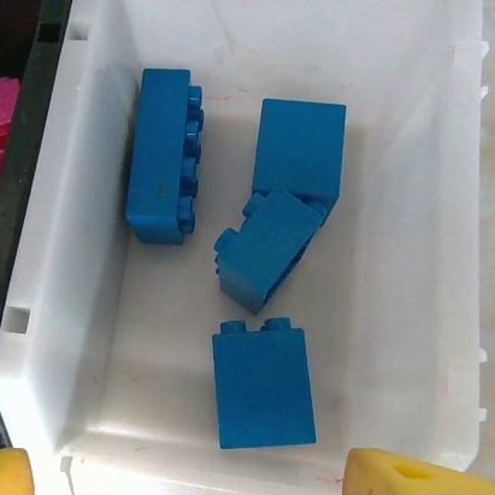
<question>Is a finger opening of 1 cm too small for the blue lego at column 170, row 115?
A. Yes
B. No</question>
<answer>A.</answer>
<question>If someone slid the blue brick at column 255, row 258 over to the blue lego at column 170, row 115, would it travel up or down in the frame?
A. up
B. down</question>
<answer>A.</answer>
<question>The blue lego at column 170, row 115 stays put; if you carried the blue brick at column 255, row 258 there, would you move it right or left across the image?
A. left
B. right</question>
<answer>A.</answer>
